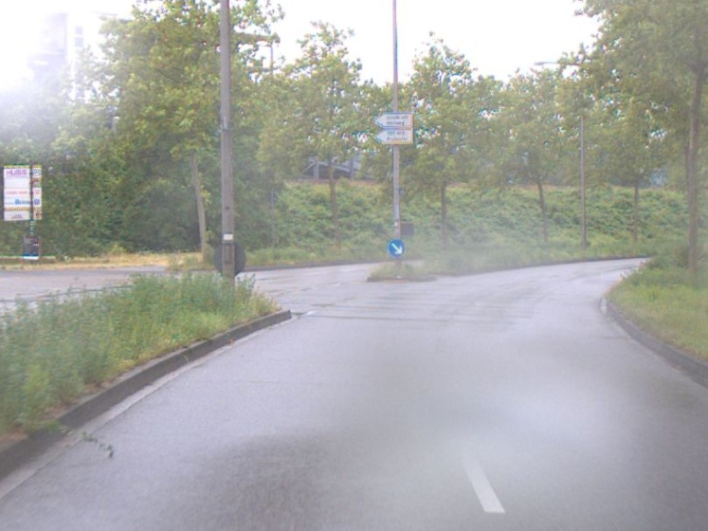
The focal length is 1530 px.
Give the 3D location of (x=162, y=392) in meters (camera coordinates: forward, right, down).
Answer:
(14.99, -1.88, 1.18)

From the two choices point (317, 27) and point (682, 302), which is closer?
point (682, 302)

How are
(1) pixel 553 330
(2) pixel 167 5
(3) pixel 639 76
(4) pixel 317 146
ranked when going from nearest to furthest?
(1) pixel 553 330
(3) pixel 639 76
(2) pixel 167 5
(4) pixel 317 146

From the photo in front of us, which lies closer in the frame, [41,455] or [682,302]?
[41,455]

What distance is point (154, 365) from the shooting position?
16.5 meters

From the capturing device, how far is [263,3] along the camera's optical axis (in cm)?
5695

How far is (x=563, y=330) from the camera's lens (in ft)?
88.2

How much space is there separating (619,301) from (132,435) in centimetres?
2245

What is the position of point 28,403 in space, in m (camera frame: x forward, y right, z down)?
(10.60, -2.26, 0.91)

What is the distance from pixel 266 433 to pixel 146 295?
680 cm

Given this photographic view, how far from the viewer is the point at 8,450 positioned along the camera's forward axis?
987cm

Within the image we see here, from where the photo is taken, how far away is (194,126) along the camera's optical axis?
53.5 m

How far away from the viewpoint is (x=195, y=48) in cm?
5614

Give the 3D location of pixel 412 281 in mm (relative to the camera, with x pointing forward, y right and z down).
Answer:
(48712, 1844, 463)

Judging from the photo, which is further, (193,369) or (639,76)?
(639,76)

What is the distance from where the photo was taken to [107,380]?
13.7 meters

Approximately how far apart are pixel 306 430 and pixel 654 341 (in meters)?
11.6

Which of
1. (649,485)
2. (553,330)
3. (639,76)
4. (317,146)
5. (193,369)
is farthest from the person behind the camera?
(317,146)

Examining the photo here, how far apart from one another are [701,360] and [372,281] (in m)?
30.7

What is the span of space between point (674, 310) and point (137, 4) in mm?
33618

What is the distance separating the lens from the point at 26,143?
64.5 meters

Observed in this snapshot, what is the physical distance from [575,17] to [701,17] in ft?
21.8

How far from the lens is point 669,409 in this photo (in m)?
14.7
